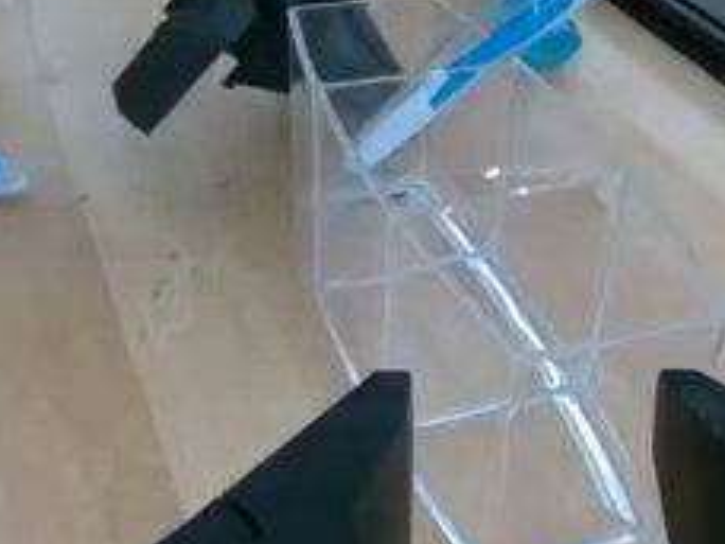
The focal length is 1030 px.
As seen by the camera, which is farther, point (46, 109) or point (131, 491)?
point (46, 109)

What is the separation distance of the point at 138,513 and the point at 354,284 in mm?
108

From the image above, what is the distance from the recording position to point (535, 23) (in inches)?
12.08

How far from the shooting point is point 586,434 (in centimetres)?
29.8

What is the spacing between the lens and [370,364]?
1.049 ft

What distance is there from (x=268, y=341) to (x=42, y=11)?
27.8cm

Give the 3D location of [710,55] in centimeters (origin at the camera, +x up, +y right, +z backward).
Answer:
(10.6, 17.1, -48.9)

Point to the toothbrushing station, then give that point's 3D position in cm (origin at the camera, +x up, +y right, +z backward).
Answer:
(478, 310), at (-1.3, 3.9, -34.1)

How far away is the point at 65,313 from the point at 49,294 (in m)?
0.012

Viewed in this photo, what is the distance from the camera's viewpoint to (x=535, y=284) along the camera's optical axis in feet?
1.163

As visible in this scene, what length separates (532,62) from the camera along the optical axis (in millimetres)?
483

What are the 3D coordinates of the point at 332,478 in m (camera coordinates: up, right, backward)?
(-0.016, -0.002, -0.078)

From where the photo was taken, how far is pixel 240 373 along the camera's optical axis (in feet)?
1.034

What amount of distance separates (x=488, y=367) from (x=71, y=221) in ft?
0.530

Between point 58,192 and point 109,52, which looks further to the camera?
point 109,52

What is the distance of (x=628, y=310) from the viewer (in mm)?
345

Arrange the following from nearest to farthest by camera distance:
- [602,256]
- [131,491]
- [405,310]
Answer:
[131,491] → [405,310] → [602,256]

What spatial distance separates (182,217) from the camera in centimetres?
38.0
